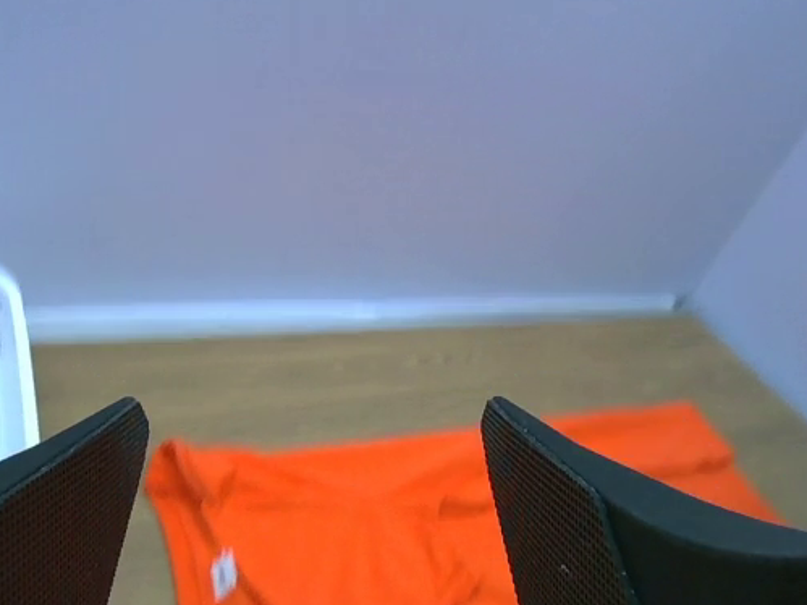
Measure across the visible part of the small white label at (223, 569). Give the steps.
True span ≈ 3.0 cm
Opposite edges: (221, 554), (227, 596)
Span in the image = sqrt((227 - 221)^2 + (596 - 554)^2) = 42 px
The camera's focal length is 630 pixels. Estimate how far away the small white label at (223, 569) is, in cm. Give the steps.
Depth = focal length * true span / span in the image = 630 * 3.0 / 42 = 45.0 cm
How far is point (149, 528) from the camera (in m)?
0.485
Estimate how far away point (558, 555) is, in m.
0.100
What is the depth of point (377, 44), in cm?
54.4
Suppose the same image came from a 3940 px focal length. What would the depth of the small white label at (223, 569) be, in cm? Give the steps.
Depth = focal length * true span / span in the image = 3940 * 3.0 / 42 = 281.4 cm
